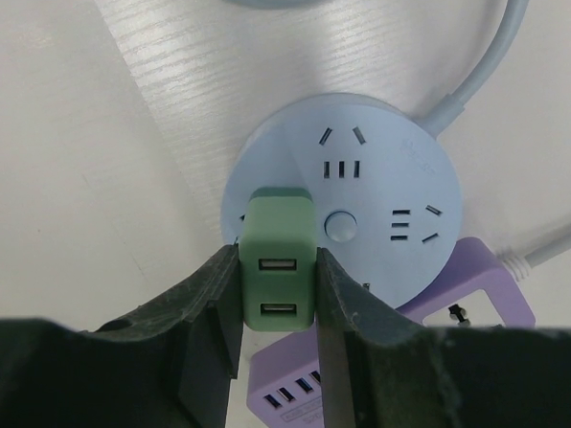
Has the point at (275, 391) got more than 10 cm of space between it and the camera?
Yes.
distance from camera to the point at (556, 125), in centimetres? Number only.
17.5
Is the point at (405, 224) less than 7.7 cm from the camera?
No.
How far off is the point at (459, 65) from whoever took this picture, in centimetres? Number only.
16.6
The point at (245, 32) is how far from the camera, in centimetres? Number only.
16.3
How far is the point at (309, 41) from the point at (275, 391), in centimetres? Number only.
18.1
